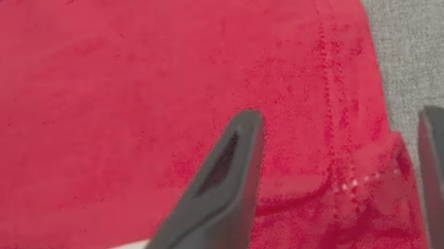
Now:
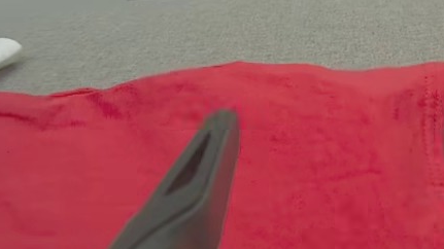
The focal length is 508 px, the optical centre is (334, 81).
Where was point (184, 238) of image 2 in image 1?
on the gripper
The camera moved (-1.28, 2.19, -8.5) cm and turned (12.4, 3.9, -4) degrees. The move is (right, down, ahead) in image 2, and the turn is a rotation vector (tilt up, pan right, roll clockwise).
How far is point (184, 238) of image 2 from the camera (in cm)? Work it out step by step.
In image 1: it moves with the camera, so can't triangulate
Estimated depth ≈ 7.7 cm
